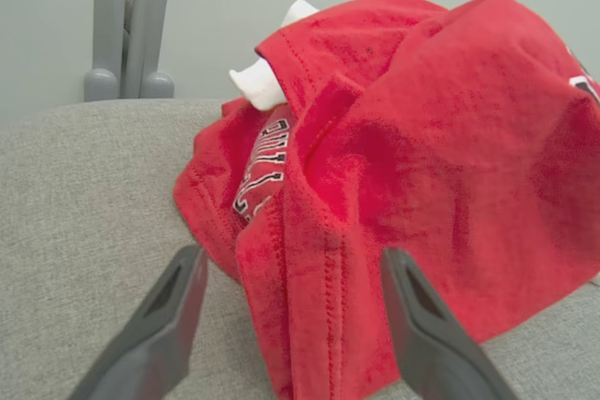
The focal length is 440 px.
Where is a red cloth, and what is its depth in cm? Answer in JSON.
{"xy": [473, 160], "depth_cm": 13.4}
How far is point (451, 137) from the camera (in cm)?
13.1
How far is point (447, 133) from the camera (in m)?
0.130
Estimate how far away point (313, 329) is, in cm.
13.1
